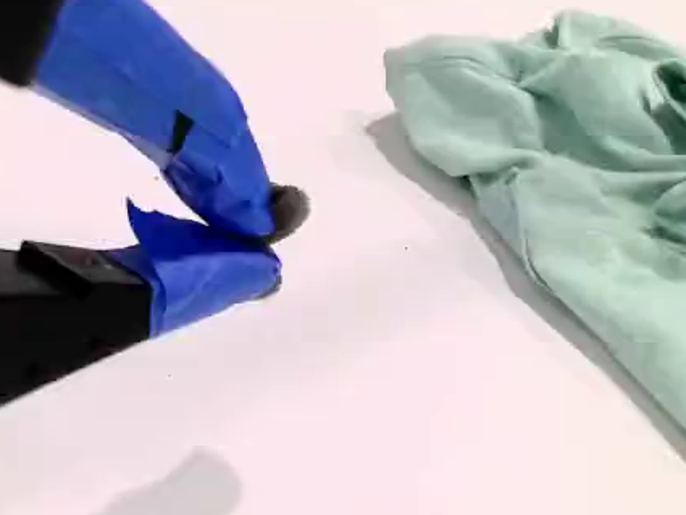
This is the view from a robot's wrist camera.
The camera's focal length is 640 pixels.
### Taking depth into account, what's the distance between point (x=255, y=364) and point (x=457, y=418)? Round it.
5 centimetres

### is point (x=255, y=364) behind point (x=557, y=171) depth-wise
no

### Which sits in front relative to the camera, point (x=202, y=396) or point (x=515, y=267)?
point (x=202, y=396)

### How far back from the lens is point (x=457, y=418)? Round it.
14 centimetres

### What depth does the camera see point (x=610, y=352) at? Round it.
15 centimetres

